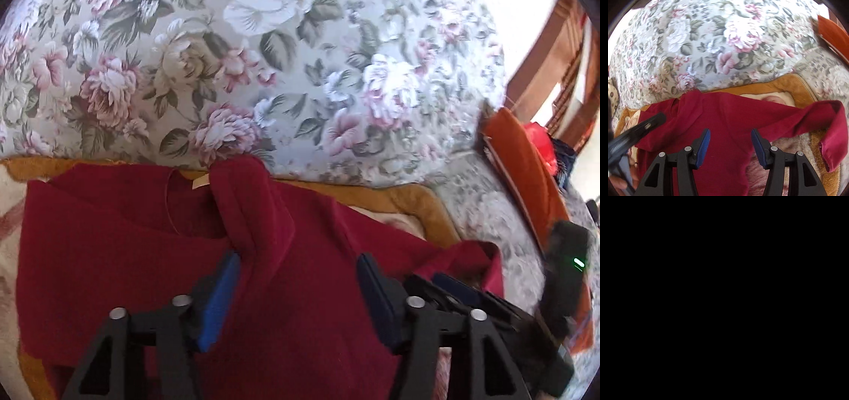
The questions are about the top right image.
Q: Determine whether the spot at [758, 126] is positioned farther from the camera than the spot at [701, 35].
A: No
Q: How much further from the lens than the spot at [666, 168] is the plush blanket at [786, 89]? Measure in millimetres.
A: 185
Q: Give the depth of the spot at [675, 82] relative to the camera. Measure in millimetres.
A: 289
